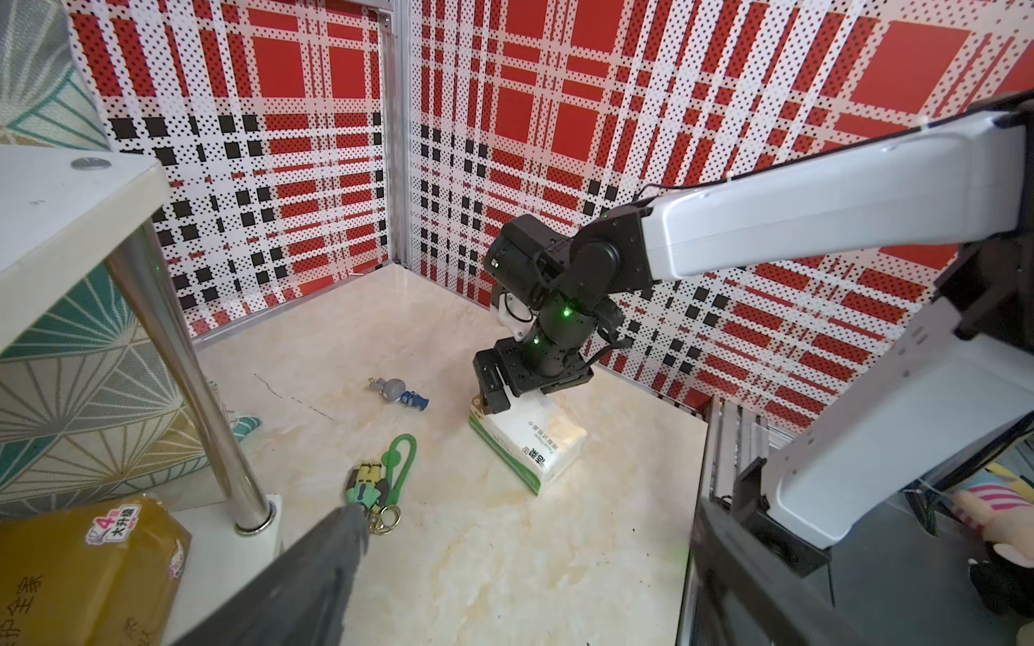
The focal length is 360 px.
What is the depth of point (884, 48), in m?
0.394
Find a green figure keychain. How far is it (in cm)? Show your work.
Pixel: (393, 458)
Endpoints: (380, 534), (404, 434)
Apparent size = sqrt((404 - 380)^2 + (534 - 434)^2) = 103 px
Physical size: about 11.6 cm
Distance = focal length * physical size / apparent size = 360 * 11.6 / 103 = 40.5 cm
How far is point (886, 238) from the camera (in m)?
0.212
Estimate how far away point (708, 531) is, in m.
0.084
